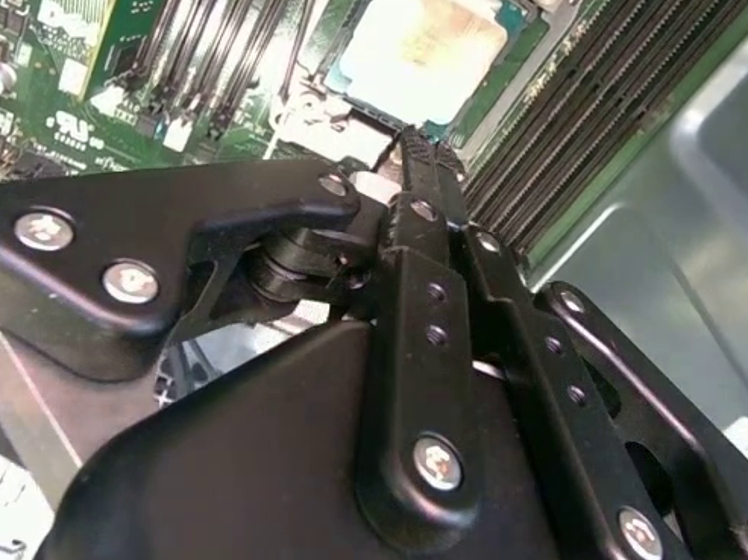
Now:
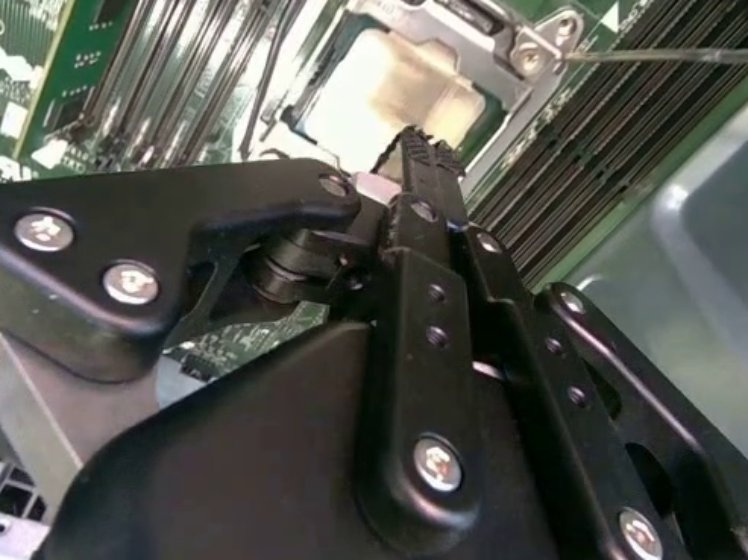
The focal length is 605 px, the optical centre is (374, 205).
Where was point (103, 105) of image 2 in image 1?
[153, 56]
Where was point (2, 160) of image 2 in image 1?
[60, 115]
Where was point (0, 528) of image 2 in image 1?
hidden
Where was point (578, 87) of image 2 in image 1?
[594, 18]
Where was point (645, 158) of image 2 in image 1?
[661, 85]
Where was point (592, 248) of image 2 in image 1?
[614, 177]
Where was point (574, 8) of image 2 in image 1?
out of view
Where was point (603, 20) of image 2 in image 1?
out of view
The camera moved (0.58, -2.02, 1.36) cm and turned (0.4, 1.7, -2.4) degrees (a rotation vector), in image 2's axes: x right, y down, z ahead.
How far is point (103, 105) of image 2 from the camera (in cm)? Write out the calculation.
In image 1: (153, 56)
Lens distortion: small
With the camera's turn undone = (153, 56) rotated by (-0.4, -1.7, 2.4) degrees = (139, 49)
Parallax in y = 49 - 105 = -56 px
Pixels from centre = 49 - 205 = -156 px
Depth = (focal length · move down - pixels from centre · move ahead) / parallax = (605 · (-2.02) - (-156) · 1.36) / (-56) = (-1222.1 - (-212.16)) / (-56) = -1009.94 / (-56) = 18.0 cm
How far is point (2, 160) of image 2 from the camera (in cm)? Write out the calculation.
In image 1: (60, 115)
Lens distortion: small
With the camera's turn undone = (60, 115) rotated by (-0.4, -1.7, 2.4) degrees = (41, 104)
Parallax in y = 104 - 160 = -56 px
Pixels from centre = 104 - 205 = -101 px
Depth = (focal length · move down - pixels from centre · move ahead) / parallax = (605 · (-2.02) - (-101) · 1.36) / (-56) = (-1222.1 - (-137.36)) / (-56) = -1084.74 / (-56) = 19.4 cm
